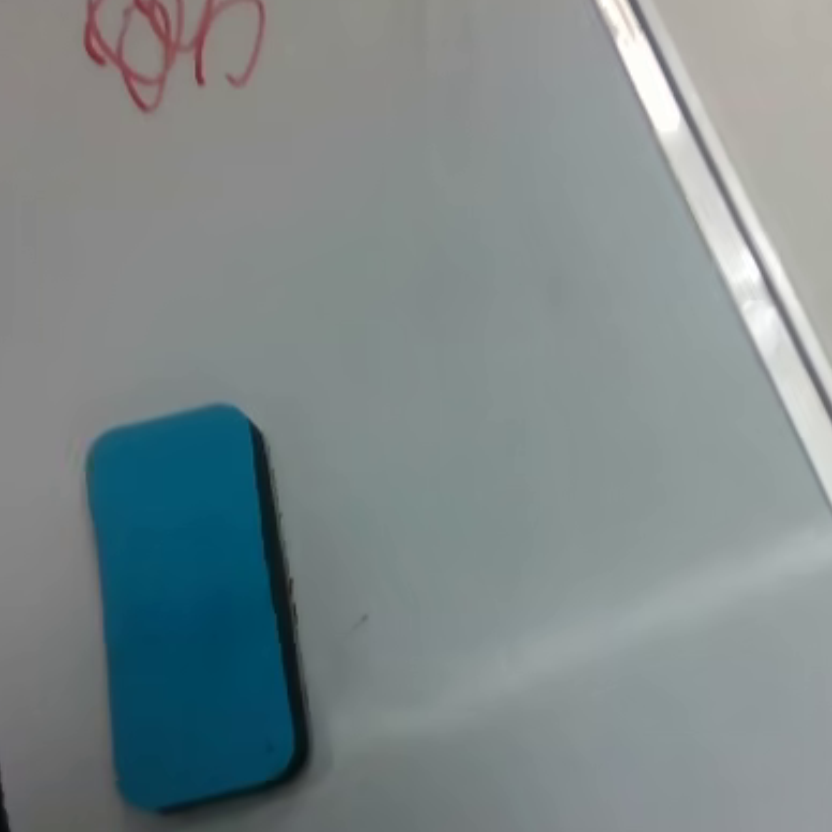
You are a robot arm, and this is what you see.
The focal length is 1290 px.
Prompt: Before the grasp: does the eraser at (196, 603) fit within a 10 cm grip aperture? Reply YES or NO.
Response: YES

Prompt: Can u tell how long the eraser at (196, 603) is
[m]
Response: about 0.124 m

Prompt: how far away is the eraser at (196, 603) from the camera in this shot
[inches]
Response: about 15.4 in

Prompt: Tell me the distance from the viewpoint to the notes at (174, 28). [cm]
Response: about 50.7 cm

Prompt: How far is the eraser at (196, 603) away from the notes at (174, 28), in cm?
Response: about 24.5 cm

